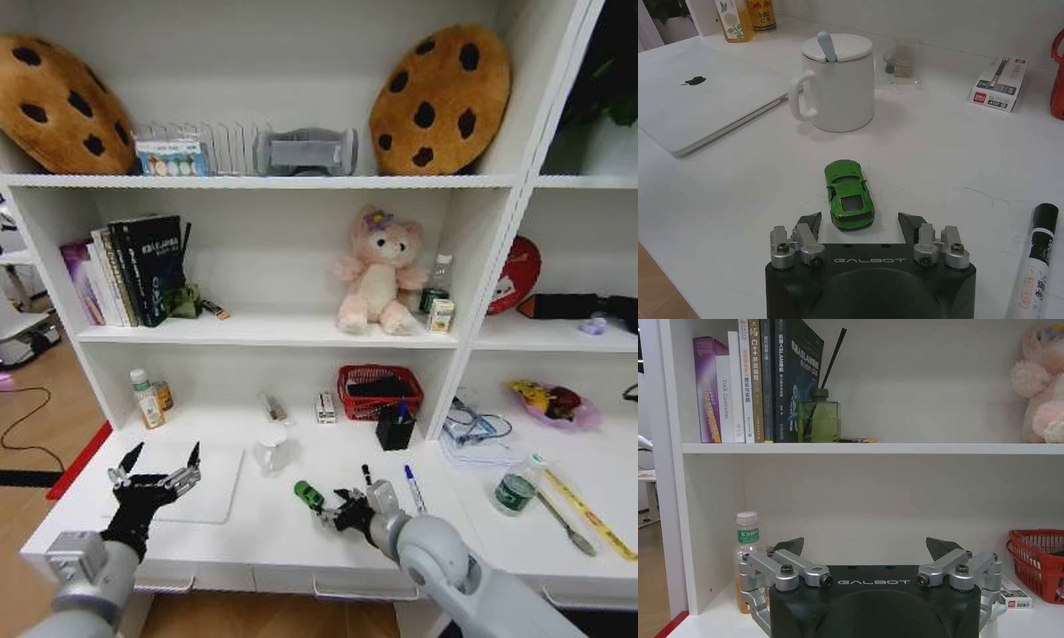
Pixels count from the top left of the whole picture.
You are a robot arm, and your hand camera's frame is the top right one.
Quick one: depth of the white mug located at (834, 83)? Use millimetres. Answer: It's 294 millimetres away.
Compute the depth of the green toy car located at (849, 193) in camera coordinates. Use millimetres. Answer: Around 226 millimetres.
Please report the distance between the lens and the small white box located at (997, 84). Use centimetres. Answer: About 37.4 centimetres from the camera.
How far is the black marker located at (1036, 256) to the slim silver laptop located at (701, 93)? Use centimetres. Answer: The distance is about 46.6 centimetres.
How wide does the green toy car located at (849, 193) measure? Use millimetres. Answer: roughly 37 millimetres
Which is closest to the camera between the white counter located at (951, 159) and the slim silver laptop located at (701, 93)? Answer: The white counter is nearer the lens.
